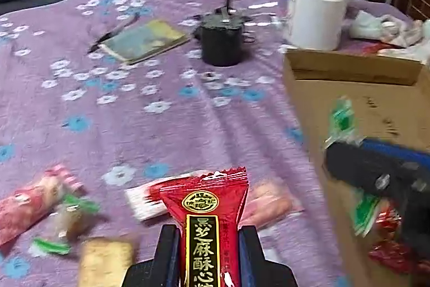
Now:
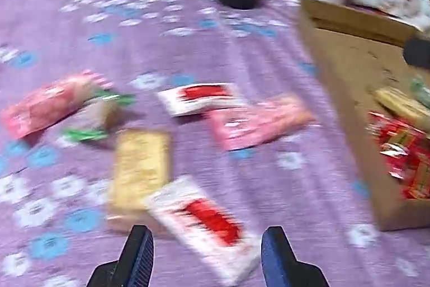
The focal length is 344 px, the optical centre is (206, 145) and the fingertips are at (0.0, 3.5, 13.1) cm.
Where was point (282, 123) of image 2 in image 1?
[257, 218]
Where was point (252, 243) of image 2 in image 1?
out of view
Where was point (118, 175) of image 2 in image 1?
out of view
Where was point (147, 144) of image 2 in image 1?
[110, 256]
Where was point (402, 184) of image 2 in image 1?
[388, 270]
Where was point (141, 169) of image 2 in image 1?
[103, 285]
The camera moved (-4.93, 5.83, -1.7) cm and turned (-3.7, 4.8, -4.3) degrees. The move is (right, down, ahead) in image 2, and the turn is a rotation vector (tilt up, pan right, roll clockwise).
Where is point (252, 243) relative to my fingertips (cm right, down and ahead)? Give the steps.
In image 1: out of view, so can't triangulate
Depth by eye ~ 20.5 cm
Right of the camera ~ 2.8 cm
Down from the camera ~ 6.1 cm
From the fingertips = (right, down, depth) - fingertips = (2.8, 6.1, 20.5) - (0.0, 3.5, 13.1) = (2.8, 2.6, 7.4) cm
Would closing now pinch that exact spot? no
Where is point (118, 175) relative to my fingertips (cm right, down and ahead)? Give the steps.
In image 1: out of view, so can't triangulate
Depth by eye ~ 21.8 cm
Right of the camera ~ -5.7 cm
Down from the camera ~ 2.0 cm
From the fingertips = (right, down, depth) - fingertips = (-5.7, 2.0, 21.8) - (0.0, 3.5, 13.1) = (-5.7, -1.5, 8.7) cm
Would closing now pinch that exact spot? no
